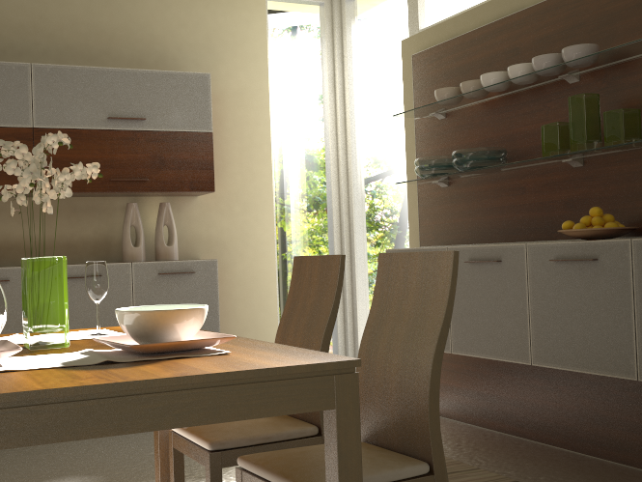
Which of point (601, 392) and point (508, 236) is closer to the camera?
point (601, 392)

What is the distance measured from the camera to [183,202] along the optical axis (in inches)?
230

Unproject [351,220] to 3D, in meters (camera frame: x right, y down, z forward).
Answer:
(0.23, -0.15, 6.47)

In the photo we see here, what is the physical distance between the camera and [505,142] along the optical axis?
469cm

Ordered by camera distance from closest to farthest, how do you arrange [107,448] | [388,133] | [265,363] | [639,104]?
[265,363], [639,104], [107,448], [388,133]

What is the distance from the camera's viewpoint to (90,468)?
4.19m

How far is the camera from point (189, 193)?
563 centimetres

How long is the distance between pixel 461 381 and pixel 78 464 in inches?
87.8

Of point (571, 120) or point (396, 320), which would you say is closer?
point (396, 320)

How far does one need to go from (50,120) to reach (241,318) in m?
1.91

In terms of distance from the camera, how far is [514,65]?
4.29 meters

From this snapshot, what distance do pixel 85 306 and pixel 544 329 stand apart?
2.74 meters

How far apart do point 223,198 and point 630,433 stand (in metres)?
3.12

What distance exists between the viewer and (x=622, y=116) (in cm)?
373

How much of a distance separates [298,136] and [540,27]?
2.37m

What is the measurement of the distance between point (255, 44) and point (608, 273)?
3384mm

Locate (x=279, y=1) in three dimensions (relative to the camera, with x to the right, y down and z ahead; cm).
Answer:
(-31, -178, 637)

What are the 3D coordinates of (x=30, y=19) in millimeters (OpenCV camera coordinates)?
(-1871, -1425, 5406)

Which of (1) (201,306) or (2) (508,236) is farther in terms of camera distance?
(2) (508,236)

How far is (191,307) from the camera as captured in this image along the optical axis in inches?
87.2

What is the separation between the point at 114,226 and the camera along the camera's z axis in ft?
18.4

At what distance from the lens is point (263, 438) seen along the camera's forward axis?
2.63 m

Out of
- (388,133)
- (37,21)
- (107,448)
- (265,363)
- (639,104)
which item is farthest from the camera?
(388,133)
